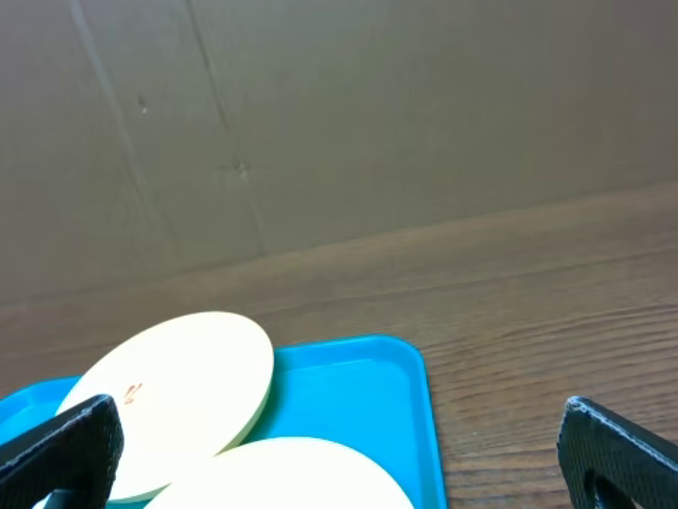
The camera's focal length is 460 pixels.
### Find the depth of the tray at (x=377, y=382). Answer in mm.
365 millimetres.

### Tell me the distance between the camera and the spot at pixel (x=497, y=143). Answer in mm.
573 millimetres.

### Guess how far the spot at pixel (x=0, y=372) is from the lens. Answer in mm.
522 millimetres.

